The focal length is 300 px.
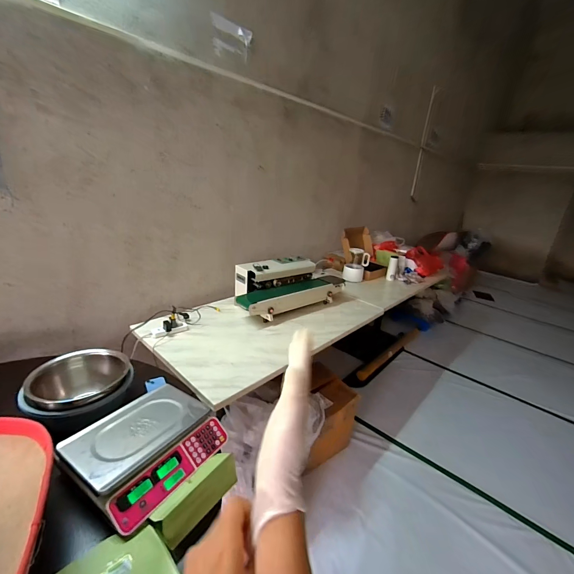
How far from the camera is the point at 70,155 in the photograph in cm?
128.8

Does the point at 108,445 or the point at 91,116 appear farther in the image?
the point at 91,116

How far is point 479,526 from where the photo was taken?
1.523 metres

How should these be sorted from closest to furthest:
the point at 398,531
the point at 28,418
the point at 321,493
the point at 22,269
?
the point at 28,418, the point at 22,269, the point at 398,531, the point at 321,493

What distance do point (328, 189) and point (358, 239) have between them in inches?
24.11

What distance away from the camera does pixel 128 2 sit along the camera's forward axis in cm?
126.8

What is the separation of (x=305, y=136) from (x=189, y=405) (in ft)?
6.352

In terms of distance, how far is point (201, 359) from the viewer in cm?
139.8

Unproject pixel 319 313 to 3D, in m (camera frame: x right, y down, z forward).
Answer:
(0.204, 0.167, 1.897)

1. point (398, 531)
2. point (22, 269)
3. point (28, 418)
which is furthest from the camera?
point (398, 531)

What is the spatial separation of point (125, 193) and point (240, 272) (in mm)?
722

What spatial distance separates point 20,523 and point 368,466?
1.657 m

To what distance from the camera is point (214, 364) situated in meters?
1.367

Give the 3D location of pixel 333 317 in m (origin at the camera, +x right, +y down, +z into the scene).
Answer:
(0.299, 0.198, 1.947)

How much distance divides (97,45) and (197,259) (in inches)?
41.98

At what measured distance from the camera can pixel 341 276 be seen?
2.686 metres

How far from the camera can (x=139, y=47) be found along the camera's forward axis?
1.329 m

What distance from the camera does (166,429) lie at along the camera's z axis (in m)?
0.874

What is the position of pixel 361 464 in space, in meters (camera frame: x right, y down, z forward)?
(0.443, 1.049, 1.802)

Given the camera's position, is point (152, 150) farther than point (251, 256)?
No

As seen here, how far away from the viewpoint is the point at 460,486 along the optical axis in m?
1.693

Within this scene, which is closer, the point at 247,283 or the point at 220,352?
the point at 220,352

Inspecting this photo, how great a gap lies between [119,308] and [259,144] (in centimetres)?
137.8
